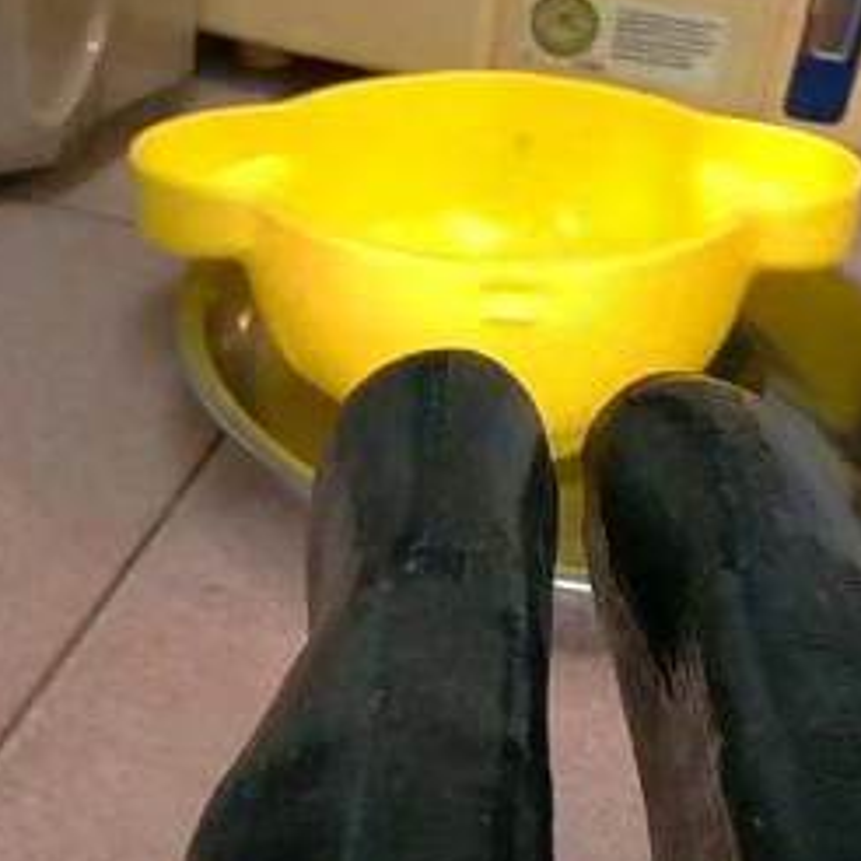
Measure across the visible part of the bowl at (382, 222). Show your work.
Real size ~ 11.8 cm
Opposite edges: (131, 161), (740, 310)
Size in the image = sqrt((740 - 131)**2 + (310 - 161)**2) = 627 px
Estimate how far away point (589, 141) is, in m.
0.315
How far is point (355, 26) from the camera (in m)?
0.410
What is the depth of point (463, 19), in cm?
40.2
